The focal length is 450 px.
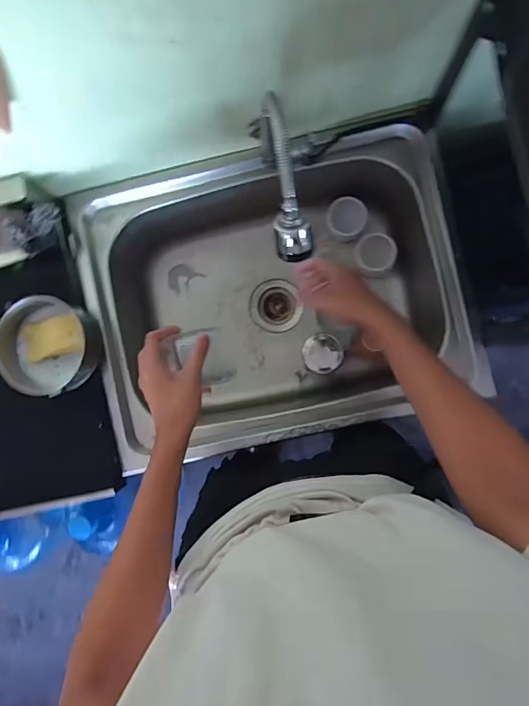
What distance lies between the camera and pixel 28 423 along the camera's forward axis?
0.760 metres

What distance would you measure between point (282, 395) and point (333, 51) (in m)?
0.601

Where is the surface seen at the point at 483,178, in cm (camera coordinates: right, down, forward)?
(36.5, -29.1, 75.2)

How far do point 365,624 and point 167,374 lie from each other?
361mm

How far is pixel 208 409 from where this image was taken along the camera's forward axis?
919 mm

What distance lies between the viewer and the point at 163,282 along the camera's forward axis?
941 millimetres

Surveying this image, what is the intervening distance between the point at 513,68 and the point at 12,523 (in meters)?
1.393

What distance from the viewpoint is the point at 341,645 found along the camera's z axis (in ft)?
0.846

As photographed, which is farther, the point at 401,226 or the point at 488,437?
the point at 401,226

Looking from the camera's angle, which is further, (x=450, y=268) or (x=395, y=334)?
(x=450, y=268)

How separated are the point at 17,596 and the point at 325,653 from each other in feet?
5.495

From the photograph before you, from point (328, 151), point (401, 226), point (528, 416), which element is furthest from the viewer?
point (528, 416)

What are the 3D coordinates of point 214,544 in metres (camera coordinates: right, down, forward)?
(-0.052, 0.201, 0.474)

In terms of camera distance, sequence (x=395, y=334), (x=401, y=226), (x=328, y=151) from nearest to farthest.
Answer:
(x=395, y=334) → (x=328, y=151) → (x=401, y=226)

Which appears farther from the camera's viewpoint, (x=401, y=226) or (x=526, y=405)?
(x=526, y=405)

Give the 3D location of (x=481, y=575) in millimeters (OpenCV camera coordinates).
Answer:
(136, 139, 282)

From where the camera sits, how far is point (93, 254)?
0.782 meters

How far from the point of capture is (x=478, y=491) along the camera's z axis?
383 millimetres

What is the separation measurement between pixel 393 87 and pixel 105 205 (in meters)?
0.492

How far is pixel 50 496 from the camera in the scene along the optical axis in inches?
29.40

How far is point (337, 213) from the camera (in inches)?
34.95

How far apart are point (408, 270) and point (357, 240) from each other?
0.115m

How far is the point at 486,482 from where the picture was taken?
37.8cm
